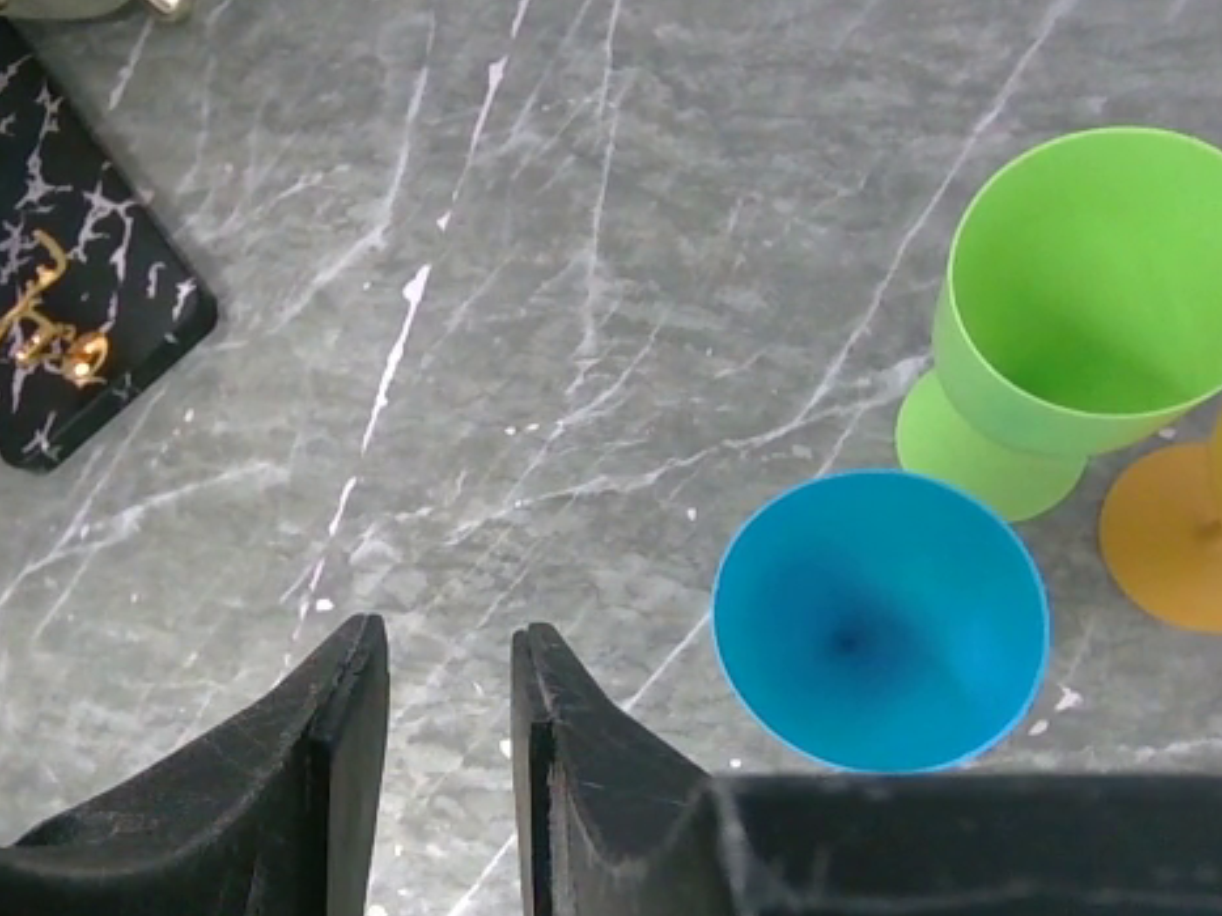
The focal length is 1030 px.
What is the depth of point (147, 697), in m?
0.510
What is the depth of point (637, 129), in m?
0.499
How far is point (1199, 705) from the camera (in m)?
0.389
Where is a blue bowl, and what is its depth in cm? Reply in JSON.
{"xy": [877, 600], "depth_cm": 35.7}
